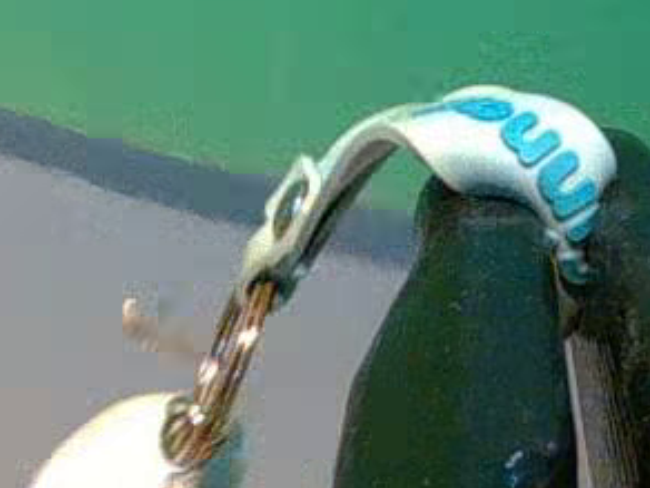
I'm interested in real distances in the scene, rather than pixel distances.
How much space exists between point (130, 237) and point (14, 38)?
79mm

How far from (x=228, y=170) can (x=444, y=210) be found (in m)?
0.20

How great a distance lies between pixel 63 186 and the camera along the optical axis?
0.31 meters

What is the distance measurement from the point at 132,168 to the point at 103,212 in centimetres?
2.6

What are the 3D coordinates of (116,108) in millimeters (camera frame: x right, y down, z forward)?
(-59, -40, 272)

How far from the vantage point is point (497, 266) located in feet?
0.23

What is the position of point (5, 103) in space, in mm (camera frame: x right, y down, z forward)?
(-94, -43, 286)

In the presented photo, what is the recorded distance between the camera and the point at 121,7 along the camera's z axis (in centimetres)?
24.5

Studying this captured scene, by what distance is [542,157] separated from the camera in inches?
3.14

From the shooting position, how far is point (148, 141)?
27.9 centimetres

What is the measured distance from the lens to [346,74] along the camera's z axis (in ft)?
0.78

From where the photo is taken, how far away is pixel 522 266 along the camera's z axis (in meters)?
0.07

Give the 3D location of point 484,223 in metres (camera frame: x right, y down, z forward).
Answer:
(0.013, -0.002, 0.076)

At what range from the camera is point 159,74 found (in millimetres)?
257

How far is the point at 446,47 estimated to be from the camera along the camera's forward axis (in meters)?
0.22
